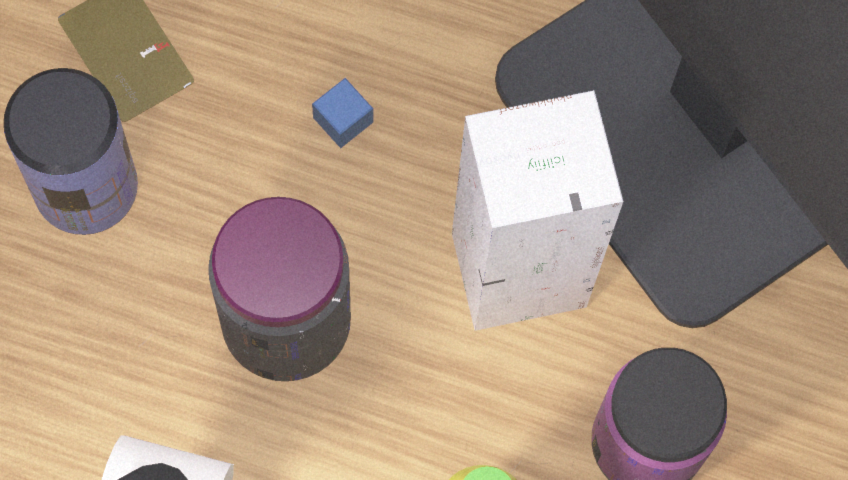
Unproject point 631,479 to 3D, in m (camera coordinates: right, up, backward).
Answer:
(0.122, -0.141, -1.280)

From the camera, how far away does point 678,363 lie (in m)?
1.234

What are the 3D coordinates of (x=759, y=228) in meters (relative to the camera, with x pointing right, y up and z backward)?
(0.210, 0.007, -1.364)

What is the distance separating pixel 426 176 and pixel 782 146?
24.4 centimetres

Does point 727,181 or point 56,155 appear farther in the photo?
point 727,181

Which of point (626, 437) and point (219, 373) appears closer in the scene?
point (626, 437)

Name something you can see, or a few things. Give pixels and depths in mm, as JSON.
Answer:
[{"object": "box", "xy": [534, 208], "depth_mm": 1154}, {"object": "can", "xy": [71, 150], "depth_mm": 1250}]

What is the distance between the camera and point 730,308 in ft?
4.426

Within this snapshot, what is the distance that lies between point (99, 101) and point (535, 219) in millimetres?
278

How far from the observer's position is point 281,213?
1.230 meters

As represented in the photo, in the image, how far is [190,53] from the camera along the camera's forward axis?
4.598ft

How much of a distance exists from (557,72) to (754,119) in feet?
0.570

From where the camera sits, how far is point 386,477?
132.1 cm

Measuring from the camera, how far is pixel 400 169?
138.1 centimetres

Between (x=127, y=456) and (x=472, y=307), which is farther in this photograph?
(x=472, y=307)

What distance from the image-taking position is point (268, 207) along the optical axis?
1.231m

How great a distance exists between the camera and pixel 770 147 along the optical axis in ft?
4.144

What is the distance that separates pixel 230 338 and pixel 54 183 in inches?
5.41
